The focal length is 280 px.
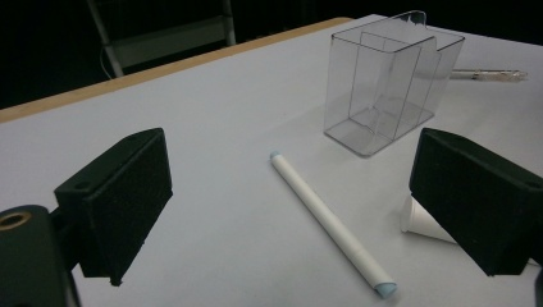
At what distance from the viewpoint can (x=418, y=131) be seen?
0.979 ft

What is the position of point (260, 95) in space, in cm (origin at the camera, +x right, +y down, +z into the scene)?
(-1.5, -7.9, 37.5)

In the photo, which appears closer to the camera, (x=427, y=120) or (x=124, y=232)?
(x=124, y=232)

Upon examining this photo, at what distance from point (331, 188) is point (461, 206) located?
0.163 meters

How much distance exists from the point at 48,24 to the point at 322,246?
1.788m

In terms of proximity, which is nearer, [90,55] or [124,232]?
[124,232]

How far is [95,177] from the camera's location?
2.45 inches

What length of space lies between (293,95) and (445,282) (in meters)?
0.266

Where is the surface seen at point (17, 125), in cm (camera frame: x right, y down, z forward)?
(-31.6, -3.4, 34.2)

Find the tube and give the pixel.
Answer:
(425, 221)

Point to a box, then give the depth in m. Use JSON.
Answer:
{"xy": [384, 82], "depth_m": 0.217}

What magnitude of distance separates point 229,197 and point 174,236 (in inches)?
2.07

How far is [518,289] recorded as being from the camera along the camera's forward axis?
0.168 m

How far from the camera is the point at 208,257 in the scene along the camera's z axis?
19.3 cm

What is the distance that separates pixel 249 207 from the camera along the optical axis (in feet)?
0.743

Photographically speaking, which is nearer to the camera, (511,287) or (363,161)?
(511,287)

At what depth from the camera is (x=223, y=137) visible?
0.304m

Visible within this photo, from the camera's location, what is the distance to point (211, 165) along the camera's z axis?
0.269 meters

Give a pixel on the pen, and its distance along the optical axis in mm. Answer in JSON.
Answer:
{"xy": [329, 224], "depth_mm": 200}

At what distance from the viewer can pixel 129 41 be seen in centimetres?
159.6
